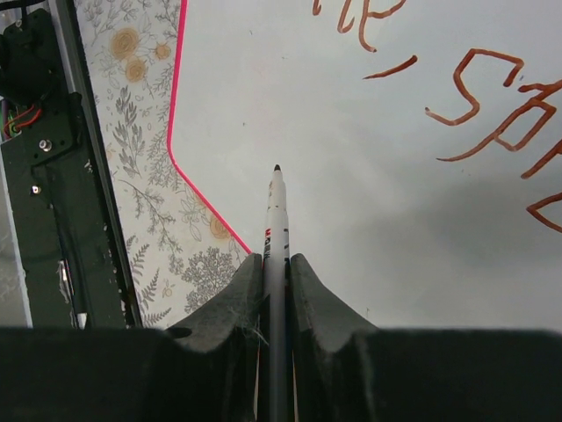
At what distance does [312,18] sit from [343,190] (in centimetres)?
9.5

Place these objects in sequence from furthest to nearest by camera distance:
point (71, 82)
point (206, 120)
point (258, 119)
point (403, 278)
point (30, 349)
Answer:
point (71, 82), point (206, 120), point (258, 119), point (403, 278), point (30, 349)

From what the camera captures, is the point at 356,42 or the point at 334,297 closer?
the point at 334,297

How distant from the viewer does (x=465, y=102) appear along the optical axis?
0.519ft

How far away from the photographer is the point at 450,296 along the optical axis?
0.210 meters

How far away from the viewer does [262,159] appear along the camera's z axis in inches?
10.80

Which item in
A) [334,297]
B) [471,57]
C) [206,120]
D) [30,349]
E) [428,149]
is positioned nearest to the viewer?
[30,349]

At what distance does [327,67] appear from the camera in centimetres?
19.7

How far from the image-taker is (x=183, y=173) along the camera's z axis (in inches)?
14.61

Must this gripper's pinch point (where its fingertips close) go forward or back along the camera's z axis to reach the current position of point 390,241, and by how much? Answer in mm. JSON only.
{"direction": "forward", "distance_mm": 74}

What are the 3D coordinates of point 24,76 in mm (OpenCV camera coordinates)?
(-288, -150, 420)

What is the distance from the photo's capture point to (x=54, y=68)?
1.517 feet

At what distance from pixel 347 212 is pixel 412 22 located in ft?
0.369

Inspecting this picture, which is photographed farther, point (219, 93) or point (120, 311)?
point (120, 311)

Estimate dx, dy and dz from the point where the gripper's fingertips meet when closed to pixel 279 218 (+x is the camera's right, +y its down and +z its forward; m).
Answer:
(0.001, -0.017, 0.005)

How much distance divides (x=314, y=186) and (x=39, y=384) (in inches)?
8.77

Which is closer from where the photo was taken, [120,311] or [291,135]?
[291,135]

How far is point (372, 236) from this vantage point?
231 millimetres

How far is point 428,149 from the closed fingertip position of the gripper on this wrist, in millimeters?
91

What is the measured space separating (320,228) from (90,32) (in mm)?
405

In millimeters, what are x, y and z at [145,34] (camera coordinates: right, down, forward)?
(-159, -206, 442)

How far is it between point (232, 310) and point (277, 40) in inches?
6.80

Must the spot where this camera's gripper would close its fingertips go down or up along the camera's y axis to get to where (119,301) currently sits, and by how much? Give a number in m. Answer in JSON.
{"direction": "down", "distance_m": 0.077}

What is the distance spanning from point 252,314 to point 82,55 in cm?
49.6

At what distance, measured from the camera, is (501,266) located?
0.180 metres

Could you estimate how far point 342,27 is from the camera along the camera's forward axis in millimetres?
181

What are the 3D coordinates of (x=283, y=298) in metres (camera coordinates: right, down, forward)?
(0.001, 0.028, 0.120)
